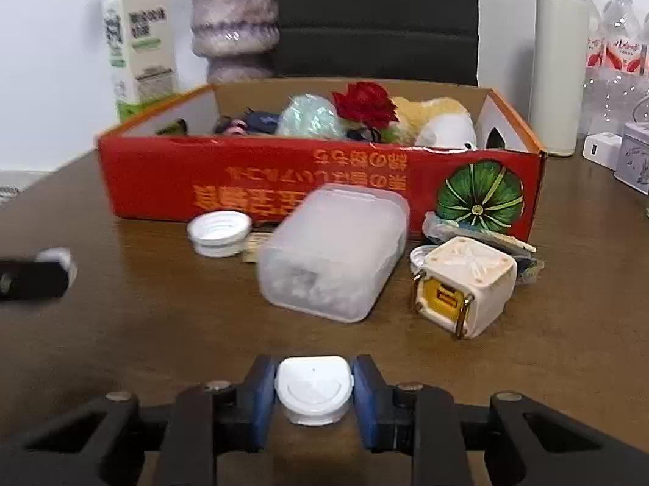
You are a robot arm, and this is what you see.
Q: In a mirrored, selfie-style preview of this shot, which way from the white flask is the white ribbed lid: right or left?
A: right
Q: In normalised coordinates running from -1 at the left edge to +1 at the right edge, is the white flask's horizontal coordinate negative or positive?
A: positive
